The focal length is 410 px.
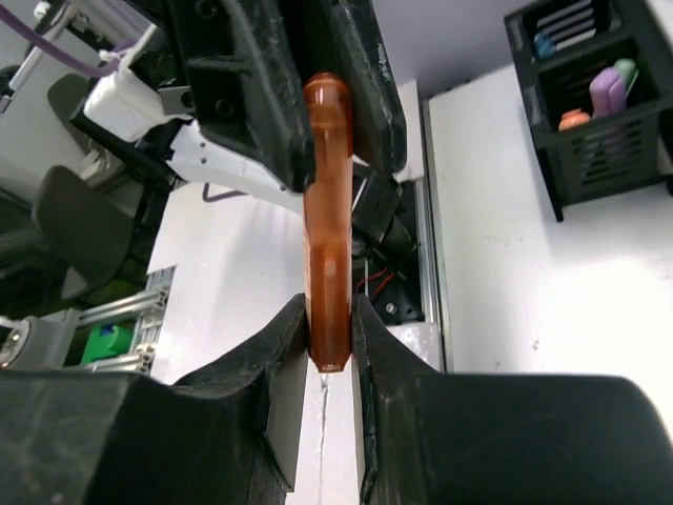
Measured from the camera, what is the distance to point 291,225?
0.667 metres

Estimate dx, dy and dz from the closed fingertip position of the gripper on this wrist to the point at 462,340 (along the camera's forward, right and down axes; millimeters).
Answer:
(289, 130, 77)

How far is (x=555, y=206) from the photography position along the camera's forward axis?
16.64 inches

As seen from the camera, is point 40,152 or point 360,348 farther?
point 40,152

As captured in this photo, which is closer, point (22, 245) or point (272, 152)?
point (272, 152)

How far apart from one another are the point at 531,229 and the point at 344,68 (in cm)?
40.8

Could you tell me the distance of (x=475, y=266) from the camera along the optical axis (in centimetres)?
46.7

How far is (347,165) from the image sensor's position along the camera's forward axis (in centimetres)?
10.5

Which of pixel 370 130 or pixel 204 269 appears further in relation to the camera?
pixel 204 269

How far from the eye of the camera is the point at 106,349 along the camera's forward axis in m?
0.771

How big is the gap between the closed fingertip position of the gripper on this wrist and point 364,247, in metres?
0.285

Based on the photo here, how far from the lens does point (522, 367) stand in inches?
15.54

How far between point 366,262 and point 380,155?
0.436 m

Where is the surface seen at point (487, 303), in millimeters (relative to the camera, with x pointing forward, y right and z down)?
(441, 152, 58)

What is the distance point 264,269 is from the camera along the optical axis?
65.3 cm

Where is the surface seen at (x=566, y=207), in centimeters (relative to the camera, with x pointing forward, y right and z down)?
(44.1, 23.7, -4.5)

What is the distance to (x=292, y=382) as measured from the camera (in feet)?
0.322

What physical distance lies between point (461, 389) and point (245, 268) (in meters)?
0.670

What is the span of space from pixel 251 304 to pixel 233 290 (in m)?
0.054

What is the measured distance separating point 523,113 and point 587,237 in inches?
7.73

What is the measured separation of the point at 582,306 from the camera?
39.0 cm

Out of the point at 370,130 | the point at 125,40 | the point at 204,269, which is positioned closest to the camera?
the point at 370,130

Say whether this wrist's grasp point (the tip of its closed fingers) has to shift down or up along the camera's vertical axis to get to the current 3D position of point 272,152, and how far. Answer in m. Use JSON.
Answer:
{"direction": "up", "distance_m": 0.042}

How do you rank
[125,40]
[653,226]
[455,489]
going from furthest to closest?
[125,40] → [653,226] → [455,489]

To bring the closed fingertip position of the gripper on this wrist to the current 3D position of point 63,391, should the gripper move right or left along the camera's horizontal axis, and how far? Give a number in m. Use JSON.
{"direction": "left", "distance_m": 0.017}

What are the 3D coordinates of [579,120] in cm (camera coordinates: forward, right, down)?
(33.5, 19.2, -10.6)

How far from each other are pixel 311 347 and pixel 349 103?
0.073m
